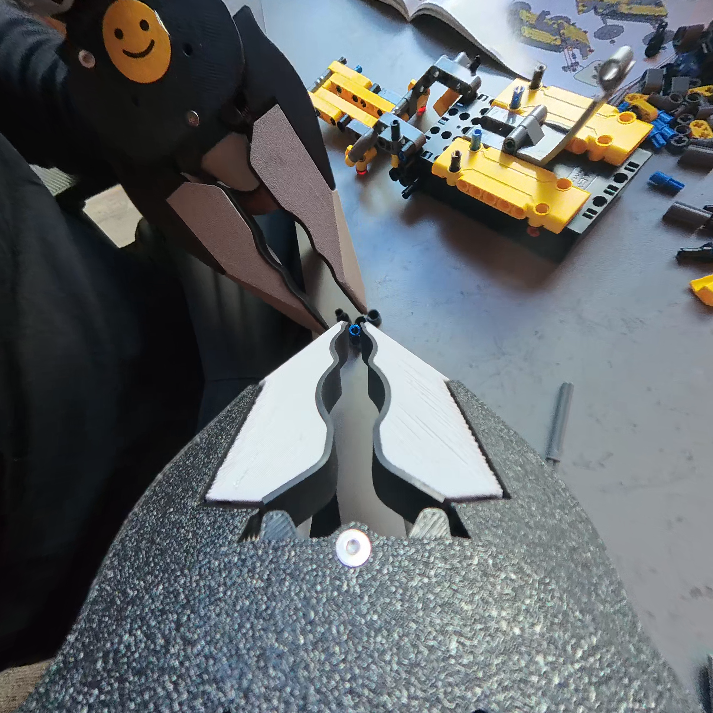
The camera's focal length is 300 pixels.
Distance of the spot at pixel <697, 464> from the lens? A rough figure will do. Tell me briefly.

Somewhere near 12 centimetres.

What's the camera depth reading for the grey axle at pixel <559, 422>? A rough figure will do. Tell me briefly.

Close to 14 centimetres.

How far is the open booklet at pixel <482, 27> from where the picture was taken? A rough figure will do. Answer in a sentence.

The camera is 21 centimetres from the open booklet at pixel <482, 27>.

